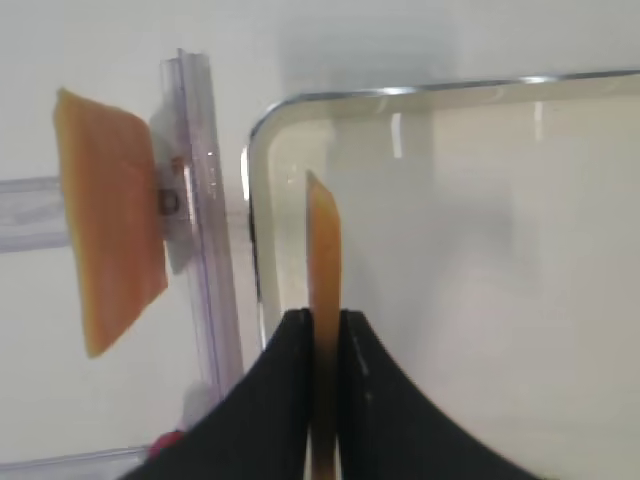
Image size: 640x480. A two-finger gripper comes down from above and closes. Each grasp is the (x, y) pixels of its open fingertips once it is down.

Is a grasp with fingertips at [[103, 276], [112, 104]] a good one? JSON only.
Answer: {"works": false, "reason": "too_narrow"}

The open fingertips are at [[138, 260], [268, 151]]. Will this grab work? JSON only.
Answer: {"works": false, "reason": "finger_hits_object"}

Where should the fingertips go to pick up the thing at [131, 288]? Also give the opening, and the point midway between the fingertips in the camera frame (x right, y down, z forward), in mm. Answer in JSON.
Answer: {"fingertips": [[46, 251], [170, 134]], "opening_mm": 62, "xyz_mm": [-76, -9, 176]}

